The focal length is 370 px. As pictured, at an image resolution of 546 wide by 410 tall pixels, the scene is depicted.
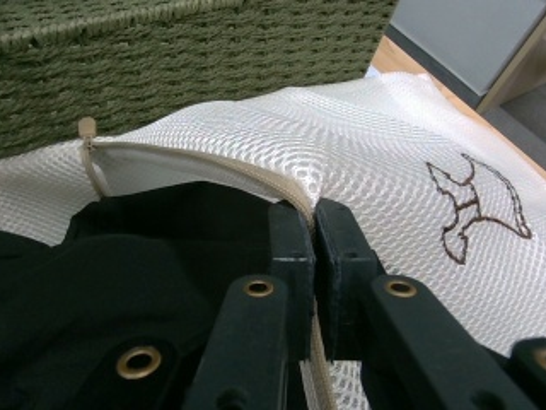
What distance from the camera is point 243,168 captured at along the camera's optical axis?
138mm

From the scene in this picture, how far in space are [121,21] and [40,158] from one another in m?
0.095

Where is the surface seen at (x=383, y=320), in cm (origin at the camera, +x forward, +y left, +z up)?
(6.3, -1.9, -2.0)

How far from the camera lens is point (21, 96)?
0.689 feet

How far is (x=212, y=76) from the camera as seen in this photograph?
27.4 cm

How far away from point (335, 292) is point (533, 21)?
1417 millimetres

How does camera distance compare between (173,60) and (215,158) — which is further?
(173,60)

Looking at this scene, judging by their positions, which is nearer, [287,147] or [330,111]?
[287,147]

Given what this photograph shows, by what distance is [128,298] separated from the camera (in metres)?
0.153

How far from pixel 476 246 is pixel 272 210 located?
0.144m

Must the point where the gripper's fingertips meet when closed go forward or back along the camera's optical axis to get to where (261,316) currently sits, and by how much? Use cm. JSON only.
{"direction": "back", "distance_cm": 5.0}

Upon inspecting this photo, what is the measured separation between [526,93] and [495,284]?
5.416ft

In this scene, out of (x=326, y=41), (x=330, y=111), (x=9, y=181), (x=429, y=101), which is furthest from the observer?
(x=429, y=101)

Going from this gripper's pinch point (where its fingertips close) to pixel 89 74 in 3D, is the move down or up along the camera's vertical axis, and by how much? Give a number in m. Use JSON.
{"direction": "up", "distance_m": 0.086}

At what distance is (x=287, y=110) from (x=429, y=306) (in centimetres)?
23.3

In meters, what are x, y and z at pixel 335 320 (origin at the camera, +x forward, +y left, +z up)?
(0.079, -0.013, -0.025)

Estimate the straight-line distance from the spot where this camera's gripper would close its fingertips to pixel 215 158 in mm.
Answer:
56

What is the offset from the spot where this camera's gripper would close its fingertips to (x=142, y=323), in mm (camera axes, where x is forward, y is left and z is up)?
(30, 59, -39)

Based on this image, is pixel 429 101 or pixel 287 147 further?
pixel 429 101

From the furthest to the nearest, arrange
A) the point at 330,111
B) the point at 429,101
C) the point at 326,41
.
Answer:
the point at 429,101, the point at 326,41, the point at 330,111

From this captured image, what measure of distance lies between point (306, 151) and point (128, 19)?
0.459 feet

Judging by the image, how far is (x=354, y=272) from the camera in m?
0.076

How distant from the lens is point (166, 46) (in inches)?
9.30

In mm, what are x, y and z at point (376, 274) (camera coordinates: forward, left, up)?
(77, -21, -14)

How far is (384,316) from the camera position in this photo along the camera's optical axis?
0.063 m

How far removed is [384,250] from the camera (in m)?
0.175

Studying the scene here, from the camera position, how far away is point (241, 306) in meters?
0.065
